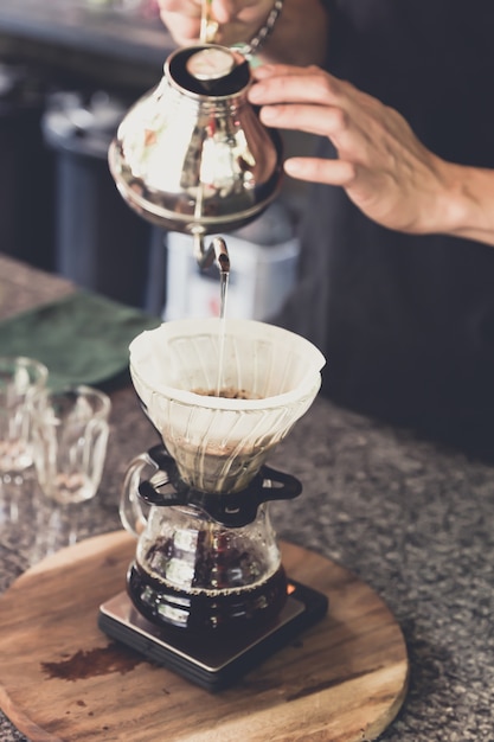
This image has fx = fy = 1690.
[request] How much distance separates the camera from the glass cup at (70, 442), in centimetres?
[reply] approximately 128.2 cm
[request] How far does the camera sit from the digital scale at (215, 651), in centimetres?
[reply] approximately 105.8 cm
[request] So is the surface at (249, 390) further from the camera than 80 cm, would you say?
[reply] yes
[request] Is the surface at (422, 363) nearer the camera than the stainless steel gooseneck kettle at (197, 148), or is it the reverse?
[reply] the stainless steel gooseneck kettle at (197, 148)
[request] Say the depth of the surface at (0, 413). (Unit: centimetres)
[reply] approximately 132.3 cm
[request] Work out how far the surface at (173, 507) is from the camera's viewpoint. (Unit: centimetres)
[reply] approximately 106.5 cm
